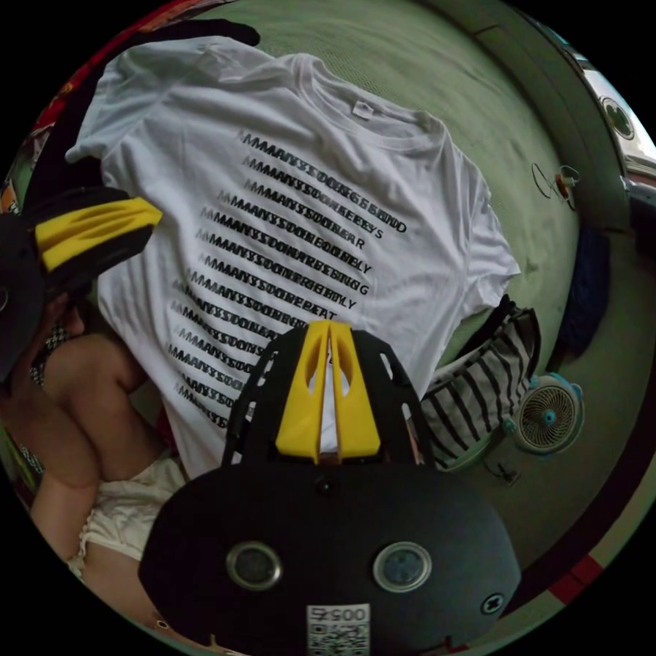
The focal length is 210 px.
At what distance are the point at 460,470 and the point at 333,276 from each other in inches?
36.54

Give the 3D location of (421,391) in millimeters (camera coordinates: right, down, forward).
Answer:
(155, 106, 309)

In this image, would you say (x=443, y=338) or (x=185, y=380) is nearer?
(x=185, y=380)

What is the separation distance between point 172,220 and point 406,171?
325 millimetres

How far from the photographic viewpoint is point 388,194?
0.785 feet

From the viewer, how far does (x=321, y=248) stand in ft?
0.824

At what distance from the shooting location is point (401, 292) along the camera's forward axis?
0.947 ft

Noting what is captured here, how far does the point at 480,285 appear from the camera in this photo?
319mm

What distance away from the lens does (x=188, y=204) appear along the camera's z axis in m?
0.190

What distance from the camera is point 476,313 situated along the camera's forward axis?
316mm

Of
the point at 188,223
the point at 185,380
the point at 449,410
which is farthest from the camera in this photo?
the point at 449,410

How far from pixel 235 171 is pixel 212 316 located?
18.2 centimetres

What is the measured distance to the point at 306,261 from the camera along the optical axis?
25.3cm

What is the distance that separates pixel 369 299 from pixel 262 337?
0.156 metres

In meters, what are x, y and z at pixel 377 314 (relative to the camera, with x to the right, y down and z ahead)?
(0.072, -0.020, 0.290)

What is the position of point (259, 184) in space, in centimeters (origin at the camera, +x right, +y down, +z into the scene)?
(-8.5, -17.5, 20.7)

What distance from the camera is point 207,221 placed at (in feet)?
0.680

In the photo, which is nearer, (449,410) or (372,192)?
(372,192)

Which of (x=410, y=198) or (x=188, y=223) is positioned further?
(x=410, y=198)

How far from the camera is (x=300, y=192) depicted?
8.71 inches

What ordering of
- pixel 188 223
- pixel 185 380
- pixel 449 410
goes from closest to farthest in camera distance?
pixel 188 223 → pixel 185 380 → pixel 449 410

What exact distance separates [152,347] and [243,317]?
0.145 m

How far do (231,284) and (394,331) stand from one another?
24.0cm
